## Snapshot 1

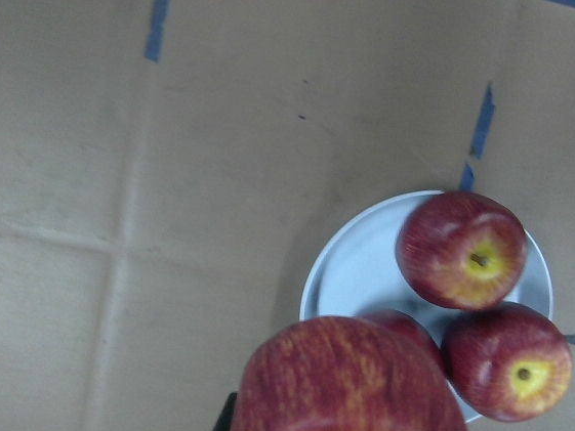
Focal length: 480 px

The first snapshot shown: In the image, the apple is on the right.
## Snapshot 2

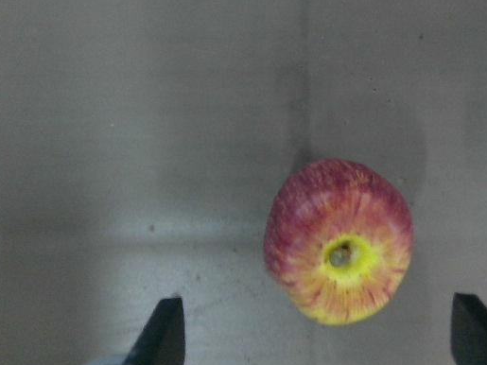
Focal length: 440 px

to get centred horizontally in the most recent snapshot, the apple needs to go left.
